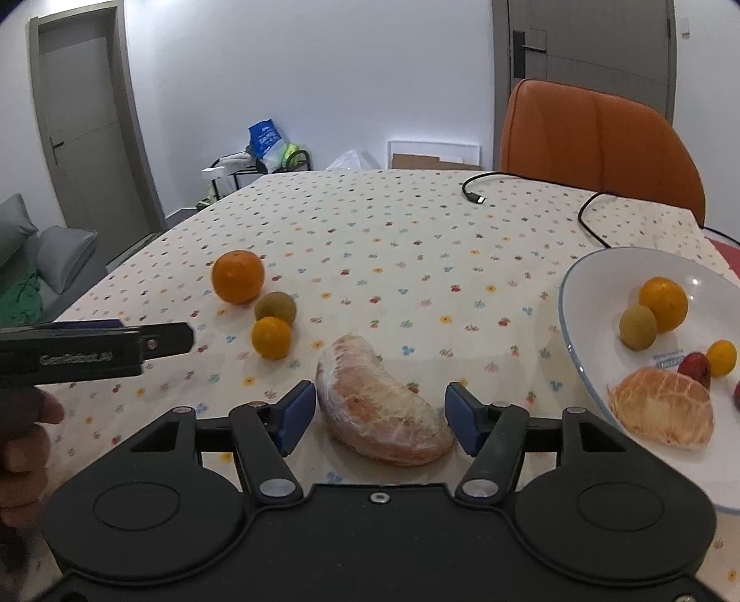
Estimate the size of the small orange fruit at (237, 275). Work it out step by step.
Actual size ~ 3.9 cm
Endpoints: (237, 250), (237, 304)
Size in pixels = 304 - 250 = 54 px
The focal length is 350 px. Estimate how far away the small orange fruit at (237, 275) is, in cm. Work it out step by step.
Distance = focal length * actual size / size in pixels = 350 * 3.9 / 54 = 25.3 cm
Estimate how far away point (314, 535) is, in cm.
4.5
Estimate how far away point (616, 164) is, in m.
0.50
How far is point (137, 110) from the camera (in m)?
1.79
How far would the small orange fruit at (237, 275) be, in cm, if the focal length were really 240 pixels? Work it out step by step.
Distance = focal length * actual size / size in pixels = 240 * 3.9 / 54 = 17.3 cm
